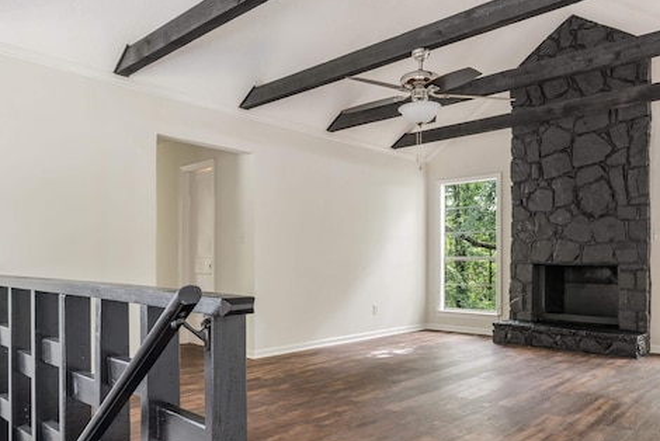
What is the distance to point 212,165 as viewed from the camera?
6.24m

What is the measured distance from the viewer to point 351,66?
4.59 m

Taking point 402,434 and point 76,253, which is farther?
point 76,253

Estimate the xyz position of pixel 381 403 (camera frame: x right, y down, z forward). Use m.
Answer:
(0.38, 1.36, 3.75)

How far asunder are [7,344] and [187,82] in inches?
132

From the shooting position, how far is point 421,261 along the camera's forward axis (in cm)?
777

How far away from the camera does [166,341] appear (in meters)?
1.11

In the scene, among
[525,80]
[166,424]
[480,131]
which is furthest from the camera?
[480,131]

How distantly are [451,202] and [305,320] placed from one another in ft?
9.99

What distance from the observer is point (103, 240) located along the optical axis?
4.42 m

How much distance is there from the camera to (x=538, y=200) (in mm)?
6508

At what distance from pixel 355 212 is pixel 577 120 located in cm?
293

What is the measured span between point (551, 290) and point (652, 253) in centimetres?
126

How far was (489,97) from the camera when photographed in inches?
166

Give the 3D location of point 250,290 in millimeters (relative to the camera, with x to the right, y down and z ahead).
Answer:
(-858, 760, 5639)

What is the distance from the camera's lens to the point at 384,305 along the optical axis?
7.11 metres

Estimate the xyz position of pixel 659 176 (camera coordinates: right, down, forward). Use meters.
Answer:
(3.74, -0.50, 5.81)

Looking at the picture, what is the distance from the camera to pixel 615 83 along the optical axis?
594 cm

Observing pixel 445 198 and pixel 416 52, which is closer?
pixel 416 52

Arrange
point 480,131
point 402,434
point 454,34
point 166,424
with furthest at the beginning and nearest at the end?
point 480,131, point 454,34, point 402,434, point 166,424

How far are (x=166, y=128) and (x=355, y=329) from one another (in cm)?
340

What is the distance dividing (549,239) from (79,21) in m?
5.45
